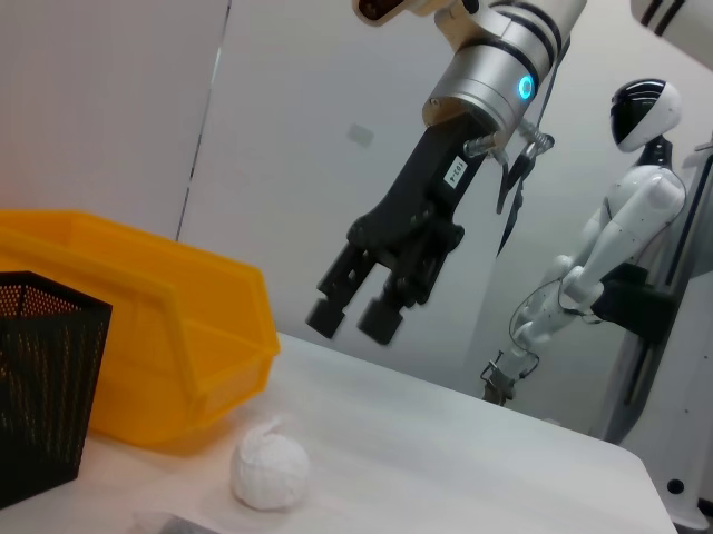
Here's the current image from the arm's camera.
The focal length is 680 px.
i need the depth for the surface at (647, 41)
It's about 228.5 cm away.
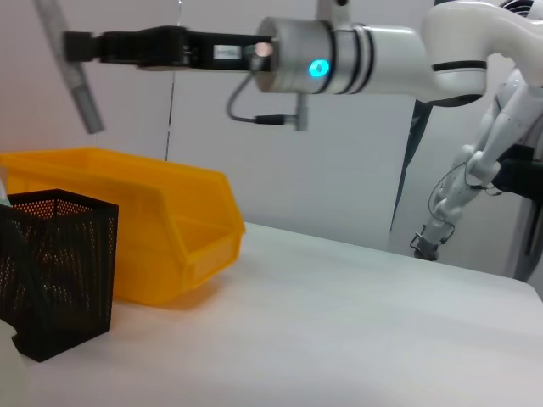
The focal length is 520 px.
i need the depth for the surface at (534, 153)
It's about 189.6 cm away.
